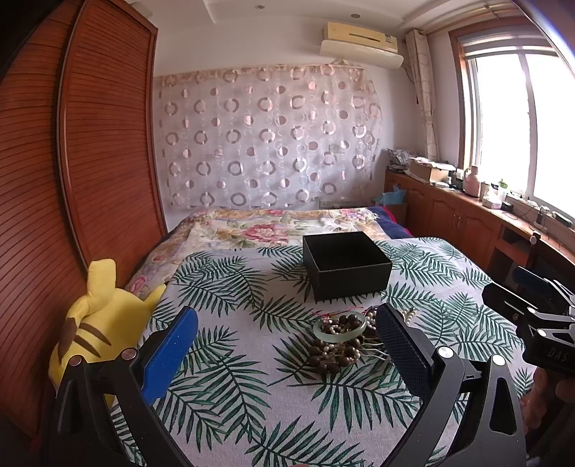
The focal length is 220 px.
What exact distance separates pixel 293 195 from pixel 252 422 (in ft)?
7.076

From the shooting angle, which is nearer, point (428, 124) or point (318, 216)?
point (318, 216)

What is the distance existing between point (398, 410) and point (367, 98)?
7.985 feet

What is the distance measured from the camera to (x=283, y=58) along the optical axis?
5.215 feet

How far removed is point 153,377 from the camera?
0.060 m

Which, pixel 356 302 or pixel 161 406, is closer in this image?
pixel 161 406

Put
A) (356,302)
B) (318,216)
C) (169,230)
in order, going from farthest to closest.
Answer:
(169,230) > (318,216) > (356,302)

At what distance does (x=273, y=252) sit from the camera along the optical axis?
1.582ft

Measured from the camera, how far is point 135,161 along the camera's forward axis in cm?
90.2

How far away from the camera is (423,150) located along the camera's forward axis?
6.132 ft

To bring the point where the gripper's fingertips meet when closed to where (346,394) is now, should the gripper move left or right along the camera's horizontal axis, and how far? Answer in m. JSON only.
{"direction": "right", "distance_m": 0.065}

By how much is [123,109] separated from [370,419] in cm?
132.5

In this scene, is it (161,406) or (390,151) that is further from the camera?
(390,151)

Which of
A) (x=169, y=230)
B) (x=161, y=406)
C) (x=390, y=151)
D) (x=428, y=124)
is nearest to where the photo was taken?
(x=161, y=406)

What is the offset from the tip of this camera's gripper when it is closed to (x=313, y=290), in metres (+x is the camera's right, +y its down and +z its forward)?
(0.043, 0.041, 0.227)

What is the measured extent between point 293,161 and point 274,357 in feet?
6.720

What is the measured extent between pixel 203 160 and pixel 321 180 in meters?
1.210

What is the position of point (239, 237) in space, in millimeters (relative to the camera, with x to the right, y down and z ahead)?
(-262, -38, 1208)

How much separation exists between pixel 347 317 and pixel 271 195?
1999 mm

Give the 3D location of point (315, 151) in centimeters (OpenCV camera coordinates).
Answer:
(28.1, -91.9, 203.0)

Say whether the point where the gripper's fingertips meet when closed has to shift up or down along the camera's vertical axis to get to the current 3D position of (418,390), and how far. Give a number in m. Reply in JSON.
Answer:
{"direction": "down", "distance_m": 0.020}

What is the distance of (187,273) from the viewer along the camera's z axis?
0.412 m

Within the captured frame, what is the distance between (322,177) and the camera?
84.79 inches

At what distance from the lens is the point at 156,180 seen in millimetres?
1150

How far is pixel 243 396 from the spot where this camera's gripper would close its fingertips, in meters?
0.153

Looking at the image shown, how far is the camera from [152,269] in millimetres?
805

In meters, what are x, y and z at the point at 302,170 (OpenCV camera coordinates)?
(0.151, -0.737, 2.106)
